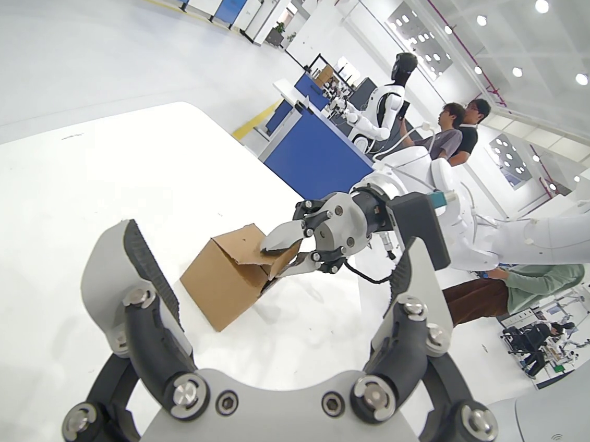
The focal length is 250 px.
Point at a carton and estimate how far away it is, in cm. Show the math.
Location: (220, 282)
Opposite edges: (208, 241), (263, 293)
Apparent size = √((263 - 208)² + (293 - 241)²) = 76 px
Physical size ≈ 8.0 cm
Distance from the camera = focal length · physical size / apparent size = 250 · 8.0 / 76 = 26.3 cm
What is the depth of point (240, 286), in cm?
26.0
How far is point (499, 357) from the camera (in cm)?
417.0
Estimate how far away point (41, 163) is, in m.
0.27
